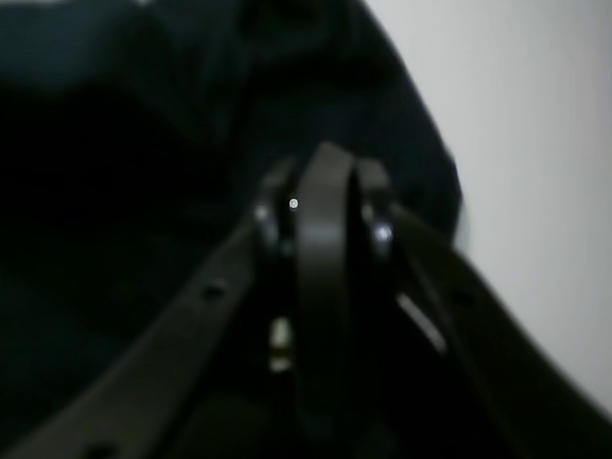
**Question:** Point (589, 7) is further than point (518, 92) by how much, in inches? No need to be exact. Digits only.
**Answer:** 3

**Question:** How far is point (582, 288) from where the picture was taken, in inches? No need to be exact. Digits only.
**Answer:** 12

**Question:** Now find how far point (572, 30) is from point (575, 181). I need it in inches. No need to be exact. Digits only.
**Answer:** 6

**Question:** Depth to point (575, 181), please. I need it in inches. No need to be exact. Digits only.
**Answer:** 13

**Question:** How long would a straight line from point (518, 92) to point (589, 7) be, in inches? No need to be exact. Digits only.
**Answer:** 6

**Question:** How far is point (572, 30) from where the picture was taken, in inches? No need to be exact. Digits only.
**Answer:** 17

